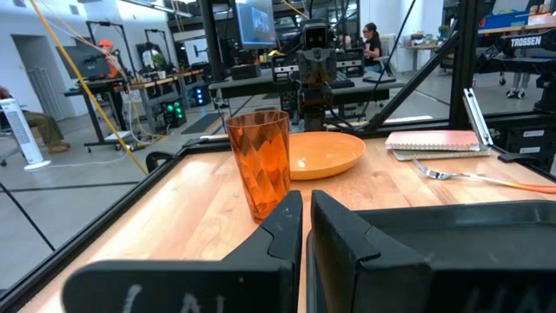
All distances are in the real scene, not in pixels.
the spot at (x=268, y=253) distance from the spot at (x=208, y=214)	17.2 inches
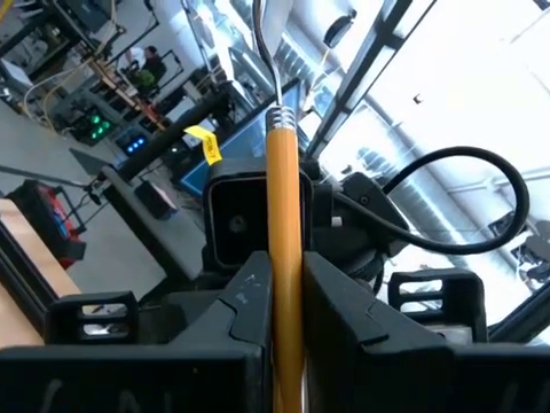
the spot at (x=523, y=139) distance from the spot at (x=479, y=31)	38.5 inches
